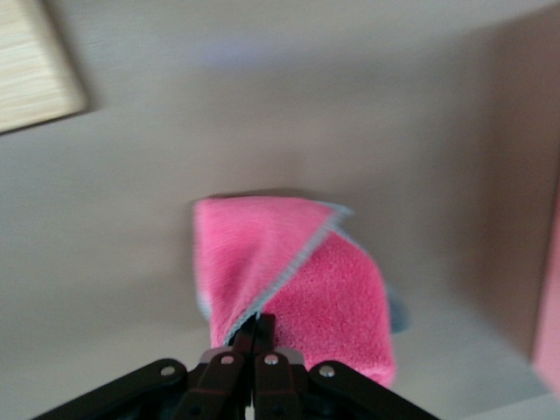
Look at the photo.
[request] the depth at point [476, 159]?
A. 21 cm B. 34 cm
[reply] A.
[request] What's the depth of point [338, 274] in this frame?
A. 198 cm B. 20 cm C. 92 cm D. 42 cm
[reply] B.
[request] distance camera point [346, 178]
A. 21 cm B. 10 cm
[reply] A.
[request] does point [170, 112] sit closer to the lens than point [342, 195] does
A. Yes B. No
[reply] A.
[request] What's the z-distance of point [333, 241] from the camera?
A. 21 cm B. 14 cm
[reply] A.
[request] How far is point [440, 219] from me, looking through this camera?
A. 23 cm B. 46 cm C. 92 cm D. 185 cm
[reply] A.
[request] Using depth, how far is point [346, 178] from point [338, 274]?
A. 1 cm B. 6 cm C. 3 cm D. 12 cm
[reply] B.
